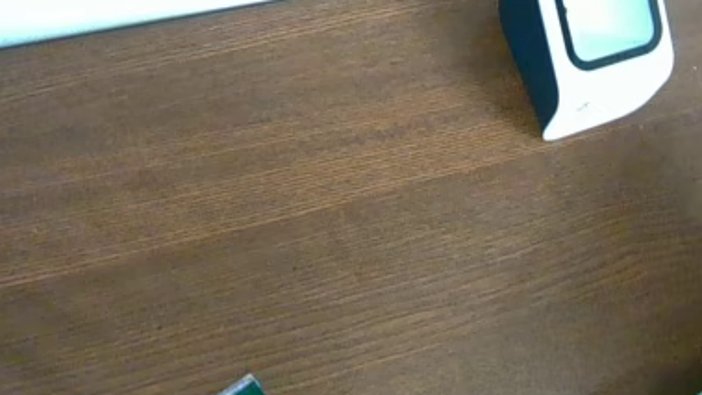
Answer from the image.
A string stretched from the point at x=560, y=114 to the point at x=382, y=234 would measure 142 mm.
From the viewpoint of this photo, the point at x=62, y=262 is 375 mm away.
From the lens, the point at x=534, y=381 is about 380 mm away.
The distance of the point at x=97, y=2 from the point at x=534, y=381 is about 365 mm.
Relative to the camera, the point at x=382, y=234 sits at a depth of 396 mm.
Seen from the camera, the point at x=97, y=2 lies at a depth of 391 mm.
The point at x=99, y=15 lies at roughly 402 mm from the camera.
